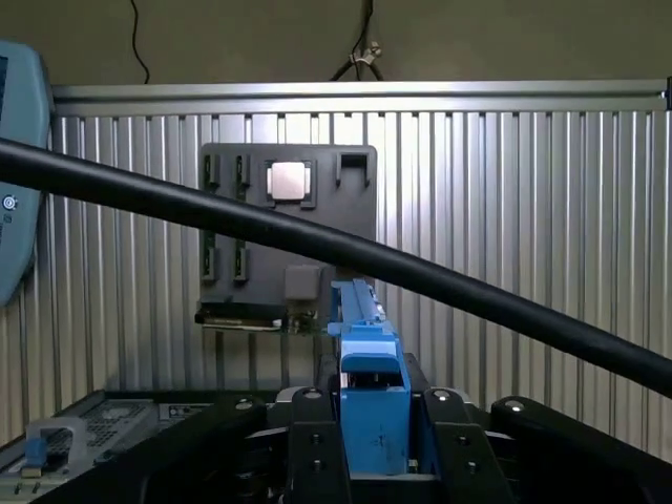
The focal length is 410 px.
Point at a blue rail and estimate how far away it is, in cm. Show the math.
Pixel: (373, 403)
Opposite edges: (341, 381), (406, 372)
Size in pixels = sqrt((406 - 341)^2 + (381 - 372)^2) = 66 px
Real size ≈ 1.9 cm
Depth = focal length * real size / size in pixels = 410 * 1.9 / 66 = 11.8 cm
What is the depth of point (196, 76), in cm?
129.0
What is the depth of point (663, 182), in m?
0.496
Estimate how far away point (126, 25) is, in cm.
129.2
